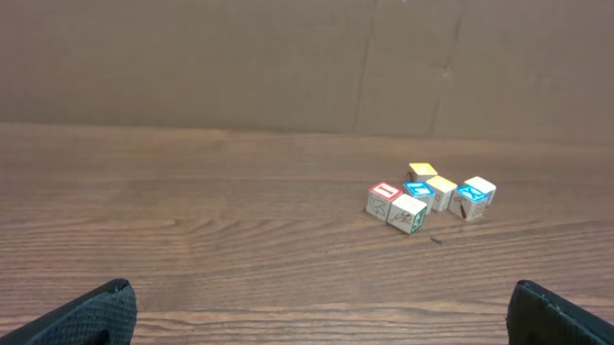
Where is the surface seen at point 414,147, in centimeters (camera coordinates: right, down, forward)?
(18.4, -4.2, 60.9)

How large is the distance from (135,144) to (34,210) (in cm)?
17.5

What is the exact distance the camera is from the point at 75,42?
537 millimetres

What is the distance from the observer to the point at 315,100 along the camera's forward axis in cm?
60.8

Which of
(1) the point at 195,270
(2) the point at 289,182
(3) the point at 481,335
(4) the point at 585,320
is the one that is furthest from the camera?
(2) the point at 289,182

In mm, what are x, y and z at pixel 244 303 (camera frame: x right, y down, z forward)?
(-52, 110, 300)

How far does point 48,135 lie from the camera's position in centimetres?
54.0

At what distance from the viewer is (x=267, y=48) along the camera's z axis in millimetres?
562

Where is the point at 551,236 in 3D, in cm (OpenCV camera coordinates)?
(29.2, 7.7, 41.5)

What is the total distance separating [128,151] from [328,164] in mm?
288

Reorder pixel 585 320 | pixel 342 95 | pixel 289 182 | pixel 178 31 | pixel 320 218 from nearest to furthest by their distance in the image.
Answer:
1. pixel 585 320
2. pixel 320 218
3. pixel 289 182
4. pixel 178 31
5. pixel 342 95

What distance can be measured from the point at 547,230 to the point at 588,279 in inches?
3.22

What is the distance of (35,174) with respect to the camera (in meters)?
0.445

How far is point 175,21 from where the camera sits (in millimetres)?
534

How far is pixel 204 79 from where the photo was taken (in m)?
0.579

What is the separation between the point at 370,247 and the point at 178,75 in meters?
0.409

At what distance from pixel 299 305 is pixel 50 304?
0.198 m

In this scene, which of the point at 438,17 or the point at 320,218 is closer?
the point at 320,218

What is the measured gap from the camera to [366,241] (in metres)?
0.385

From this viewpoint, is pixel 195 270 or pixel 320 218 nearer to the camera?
pixel 195 270

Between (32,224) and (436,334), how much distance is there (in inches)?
15.69

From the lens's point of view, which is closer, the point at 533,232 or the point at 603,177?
the point at 533,232

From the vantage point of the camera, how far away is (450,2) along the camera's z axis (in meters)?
0.550
